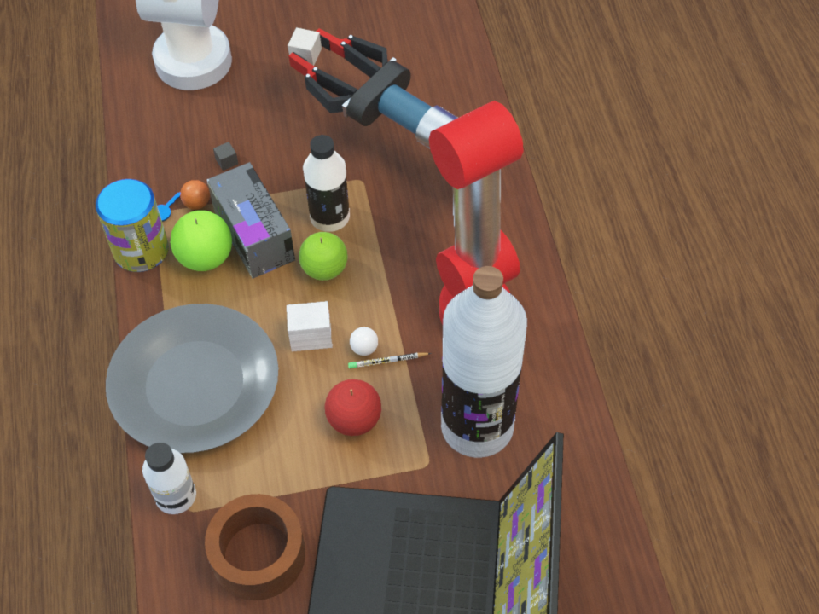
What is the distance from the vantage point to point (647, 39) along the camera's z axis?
3084mm

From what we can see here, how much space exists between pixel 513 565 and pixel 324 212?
0.552m

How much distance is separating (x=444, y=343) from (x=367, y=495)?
0.752ft

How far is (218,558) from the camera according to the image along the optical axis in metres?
1.313

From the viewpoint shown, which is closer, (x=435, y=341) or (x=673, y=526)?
(x=435, y=341)

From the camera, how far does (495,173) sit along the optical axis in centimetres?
130.0

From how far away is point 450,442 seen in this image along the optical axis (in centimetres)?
143.2

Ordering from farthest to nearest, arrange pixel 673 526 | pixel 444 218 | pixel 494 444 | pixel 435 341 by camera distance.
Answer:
pixel 673 526, pixel 444 218, pixel 435 341, pixel 494 444

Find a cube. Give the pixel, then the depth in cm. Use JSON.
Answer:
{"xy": [225, 156], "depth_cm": 166.3}

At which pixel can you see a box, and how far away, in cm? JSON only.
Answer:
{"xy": [252, 220], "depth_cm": 154.3}

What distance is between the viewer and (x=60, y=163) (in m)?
2.880

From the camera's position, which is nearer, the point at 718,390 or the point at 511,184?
the point at 511,184

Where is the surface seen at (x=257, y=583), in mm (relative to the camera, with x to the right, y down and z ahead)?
(-165, 299, 1297)

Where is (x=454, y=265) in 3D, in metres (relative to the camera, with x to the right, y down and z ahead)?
(0.053, -0.049, 1.411)

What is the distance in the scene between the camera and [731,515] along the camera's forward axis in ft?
7.734

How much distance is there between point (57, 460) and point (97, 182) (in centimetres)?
72.8

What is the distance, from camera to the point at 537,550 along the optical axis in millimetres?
1207

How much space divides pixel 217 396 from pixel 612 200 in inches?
60.65

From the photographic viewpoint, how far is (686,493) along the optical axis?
93.88 inches
